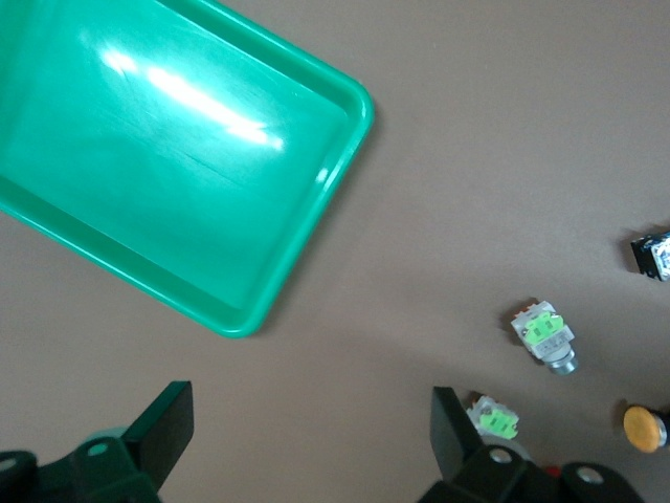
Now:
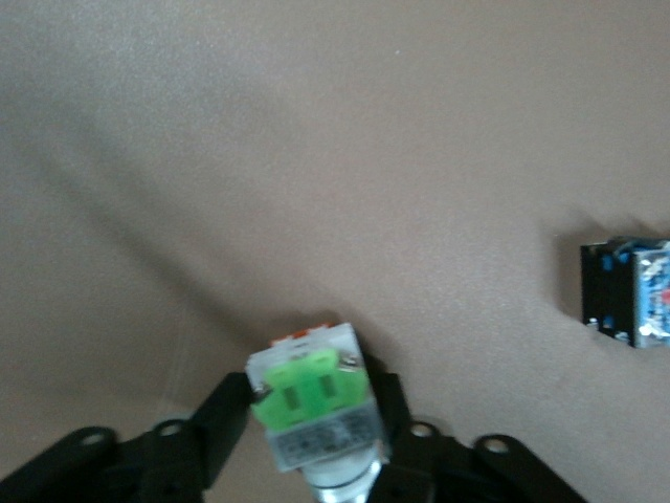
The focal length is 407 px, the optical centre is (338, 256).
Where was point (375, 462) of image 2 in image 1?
[571, 349]
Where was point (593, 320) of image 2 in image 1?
[644, 272]
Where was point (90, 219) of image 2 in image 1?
[433, 289]
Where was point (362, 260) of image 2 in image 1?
[538, 274]
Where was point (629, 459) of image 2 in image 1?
out of view
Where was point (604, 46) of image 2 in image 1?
[617, 162]
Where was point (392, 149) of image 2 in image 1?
[539, 230]
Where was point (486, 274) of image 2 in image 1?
[591, 265]
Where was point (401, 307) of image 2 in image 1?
[558, 288]
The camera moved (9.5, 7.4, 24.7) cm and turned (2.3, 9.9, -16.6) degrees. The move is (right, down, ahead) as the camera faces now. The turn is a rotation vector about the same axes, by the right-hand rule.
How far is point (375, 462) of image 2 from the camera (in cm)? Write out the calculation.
In image 1: (571, 349)
Lens distortion: small
Without the rotation = (571, 349) rotated by (-2.3, -9.9, 16.6) degrees = (453, 408)
Shift in x = 453 - 375 = 78 px
Pixels from centre = 453 - 338 = 115 px
Depth = (focal length × move right - pixels from centre × move ahead) / shift = (407 × 9.5 - 115 × 24.7) / 78 = (3866.5 - 2840.5) / 78 = 1026 / 78 = 13.2 cm
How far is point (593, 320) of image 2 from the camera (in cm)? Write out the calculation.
In image 1: (644, 272)
Lens distortion: small
Without the rotation = (644, 272) rotated by (-2.3, -9.9, 16.6) degrees = (531, 355)
Shift in x = 531 - 593 = -62 px
Pixels from centre = 531 - 338 = 193 px
Depth = (focal length × move right - pixels from centre × move ahead) / shift = (407 × 9.5 - 193 × 24.7) / (-62) = (3866.5 - 4767.1) / (-62) = -900.6 / (-62) = 14.5 cm
